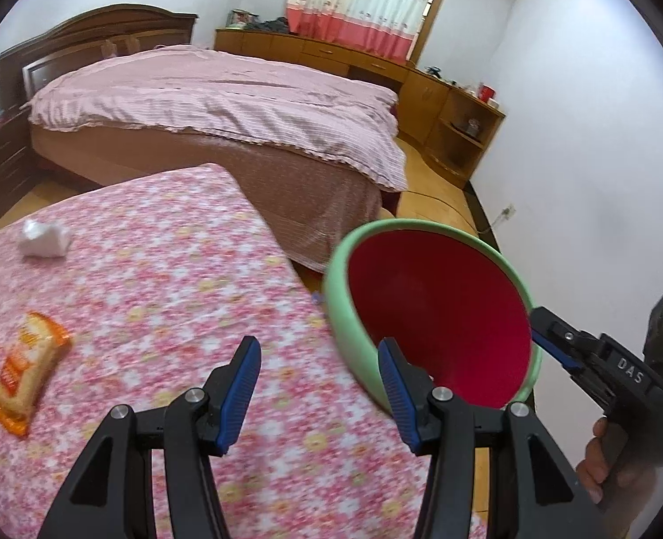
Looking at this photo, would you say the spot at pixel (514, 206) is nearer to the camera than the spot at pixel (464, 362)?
No

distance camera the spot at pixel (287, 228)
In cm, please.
About 74.2 centimetres

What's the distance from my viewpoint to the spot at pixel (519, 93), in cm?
About 136.2 centimetres

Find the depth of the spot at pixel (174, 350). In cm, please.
About 15.1 centimetres

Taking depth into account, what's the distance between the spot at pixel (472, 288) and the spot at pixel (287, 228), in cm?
About 53.7 centimetres

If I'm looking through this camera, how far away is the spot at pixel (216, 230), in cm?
About 23.3 centimetres

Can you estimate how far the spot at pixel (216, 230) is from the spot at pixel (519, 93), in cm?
About 231.6 centimetres

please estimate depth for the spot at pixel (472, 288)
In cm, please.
About 32.3 centimetres

